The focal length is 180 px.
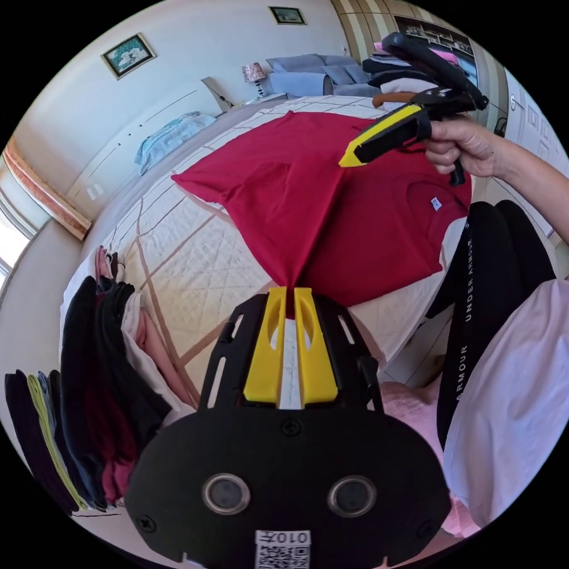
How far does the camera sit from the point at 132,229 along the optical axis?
0.429 metres

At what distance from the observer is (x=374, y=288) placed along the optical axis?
16.8 cm

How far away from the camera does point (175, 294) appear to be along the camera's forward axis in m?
0.229

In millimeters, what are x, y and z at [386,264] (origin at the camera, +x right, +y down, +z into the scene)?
(109, -22, 171)

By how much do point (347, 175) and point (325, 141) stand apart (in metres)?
0.161

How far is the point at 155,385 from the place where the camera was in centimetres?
13.2

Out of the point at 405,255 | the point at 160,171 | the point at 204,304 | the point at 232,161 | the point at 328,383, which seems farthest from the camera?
the point at 160,171

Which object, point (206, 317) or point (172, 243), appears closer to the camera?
point (206, 317)

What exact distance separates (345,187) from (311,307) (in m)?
0.205

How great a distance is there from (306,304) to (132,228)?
25.23 inches

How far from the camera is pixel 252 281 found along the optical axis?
0.656 feet

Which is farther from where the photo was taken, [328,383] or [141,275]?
[141,275]

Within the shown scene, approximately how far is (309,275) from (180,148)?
1.336 meters

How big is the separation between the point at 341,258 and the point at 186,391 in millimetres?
227

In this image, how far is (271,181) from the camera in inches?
10.86

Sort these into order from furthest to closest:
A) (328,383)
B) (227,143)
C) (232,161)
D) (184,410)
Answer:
(227,143)
(232,161)
(184,410)
(328,383)

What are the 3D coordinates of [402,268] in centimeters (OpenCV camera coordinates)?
(12.8, -1.8, 16.8)

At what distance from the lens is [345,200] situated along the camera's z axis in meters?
0.214

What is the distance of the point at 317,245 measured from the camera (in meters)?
0.199

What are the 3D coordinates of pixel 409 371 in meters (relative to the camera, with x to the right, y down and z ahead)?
(0.495, 0.336, 0.546)

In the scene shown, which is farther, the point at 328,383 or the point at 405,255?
the point at 405,255

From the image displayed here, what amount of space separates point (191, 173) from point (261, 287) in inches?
18.75

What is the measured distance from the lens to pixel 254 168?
319mm
